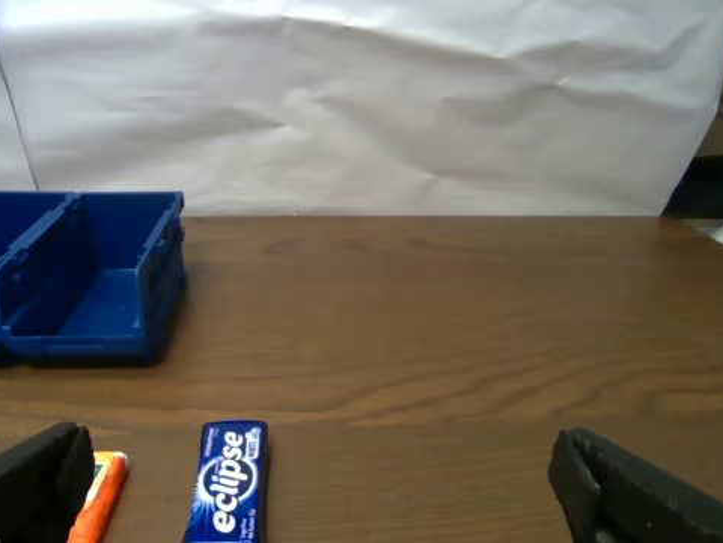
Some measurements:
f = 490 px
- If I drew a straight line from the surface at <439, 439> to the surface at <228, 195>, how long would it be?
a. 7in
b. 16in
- b. 16in
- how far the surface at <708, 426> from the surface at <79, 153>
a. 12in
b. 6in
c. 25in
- c. 25in
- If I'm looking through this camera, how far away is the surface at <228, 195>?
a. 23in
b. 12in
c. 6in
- a. 23in
